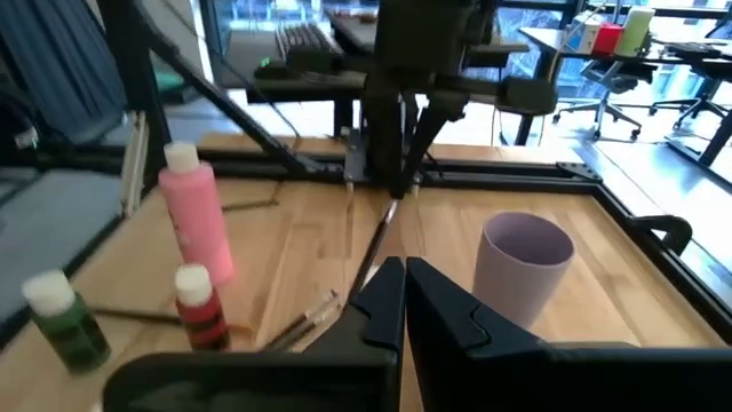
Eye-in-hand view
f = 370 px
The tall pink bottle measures 4.6cm across.
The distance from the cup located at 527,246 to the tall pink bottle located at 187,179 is 33.1cm.
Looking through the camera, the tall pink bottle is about 34.9cm away.
